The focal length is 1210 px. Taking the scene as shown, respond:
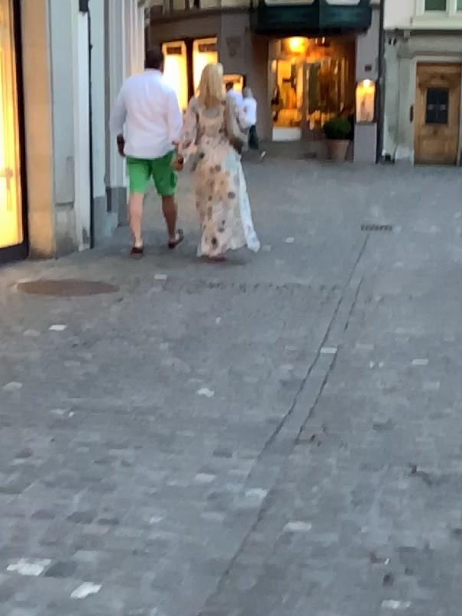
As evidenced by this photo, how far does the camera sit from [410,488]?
423cm

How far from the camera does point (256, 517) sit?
400 centimetres

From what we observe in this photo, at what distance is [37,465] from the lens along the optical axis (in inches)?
177

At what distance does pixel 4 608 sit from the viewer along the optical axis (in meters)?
3.28
